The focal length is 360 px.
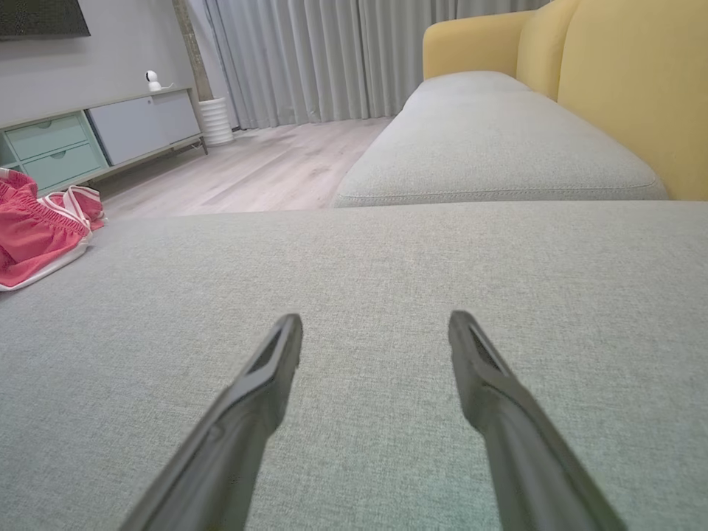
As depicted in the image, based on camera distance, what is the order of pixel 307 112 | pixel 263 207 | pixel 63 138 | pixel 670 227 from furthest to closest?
pixel 307 112 → pixel 63 138 → pixel 263 207 → pixel 670 227

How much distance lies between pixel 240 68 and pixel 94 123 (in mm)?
2051

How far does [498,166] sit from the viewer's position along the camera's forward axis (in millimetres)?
602

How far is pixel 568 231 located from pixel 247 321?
0.28 meters

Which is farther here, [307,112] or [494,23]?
[307,112]

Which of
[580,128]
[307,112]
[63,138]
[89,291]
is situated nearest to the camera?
[89,291]

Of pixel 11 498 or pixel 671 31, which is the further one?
pixel 671 31

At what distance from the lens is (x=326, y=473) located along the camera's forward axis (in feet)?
0.53

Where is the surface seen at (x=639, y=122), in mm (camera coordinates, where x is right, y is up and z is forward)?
(546, 275, 680)

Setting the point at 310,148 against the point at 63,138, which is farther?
the point at 310,148

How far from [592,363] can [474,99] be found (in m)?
1.19

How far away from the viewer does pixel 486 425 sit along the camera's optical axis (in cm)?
7.6

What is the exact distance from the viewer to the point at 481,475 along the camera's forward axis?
0.487 feet

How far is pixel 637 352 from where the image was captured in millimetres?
188

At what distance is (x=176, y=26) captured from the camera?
321.2 centimetres

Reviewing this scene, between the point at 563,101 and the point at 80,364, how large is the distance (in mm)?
1503

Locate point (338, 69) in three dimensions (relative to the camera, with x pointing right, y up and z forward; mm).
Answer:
(-147, 1847, 3586)

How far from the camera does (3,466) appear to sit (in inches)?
7.67

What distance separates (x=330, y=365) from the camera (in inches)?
8.34

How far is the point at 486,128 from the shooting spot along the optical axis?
2.555ft

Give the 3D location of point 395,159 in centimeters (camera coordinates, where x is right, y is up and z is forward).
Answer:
(7.9, 19.8, 69.8)

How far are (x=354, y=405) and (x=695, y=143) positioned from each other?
25.35 inches

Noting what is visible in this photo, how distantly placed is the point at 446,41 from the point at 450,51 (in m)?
0.07
